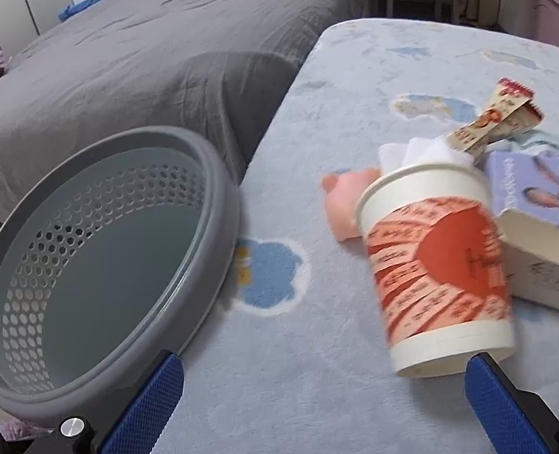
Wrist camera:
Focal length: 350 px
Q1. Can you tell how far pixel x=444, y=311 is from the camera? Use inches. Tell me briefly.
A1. The z-distance from the camera to pixel x=444, y=311 is 4.5 inches.

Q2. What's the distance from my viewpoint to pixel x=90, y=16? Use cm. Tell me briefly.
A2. The estimated depth of pixel x=90, y=16 from the camera is 126.9 centimeters.

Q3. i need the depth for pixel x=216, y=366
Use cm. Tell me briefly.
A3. Pixel x=216, y=366 is at a depth of 17.2 centimeters.

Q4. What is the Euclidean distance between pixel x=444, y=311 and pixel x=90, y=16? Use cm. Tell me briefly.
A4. The actual distance between pixel x=444, y=311 and pixel x=90, y=16 is close to 182.6 centimeters.

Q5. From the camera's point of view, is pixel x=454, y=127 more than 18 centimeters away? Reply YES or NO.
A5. YES

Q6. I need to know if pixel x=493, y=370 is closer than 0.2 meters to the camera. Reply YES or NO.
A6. YES

